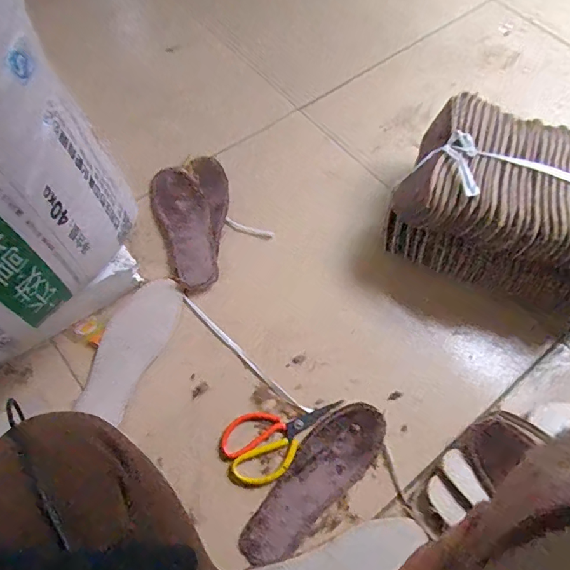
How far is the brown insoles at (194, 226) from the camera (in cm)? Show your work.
Opposite edges: (168, 167), (208, 289)
Real size ~ 21.1 cm
Size in the image = sqrt((208 - 168)**2 + (289 - 167)**2) = 128 px
Focal length ~ 470 px
Depth = focal length * real size / size in the image = 470 * 21.1 / 128 = 77.5 cm
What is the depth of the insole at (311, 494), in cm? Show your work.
Opposite edges: (377, 408), (246, 560)
Real size ~ 25.6 cm
Size in the image = sqrt((377 - 246)**2 + (560 - 408)**2) = 201 px
Depth = focal length * real size / size in the image = 470 * 25.6 / 201 = 59.9 cm
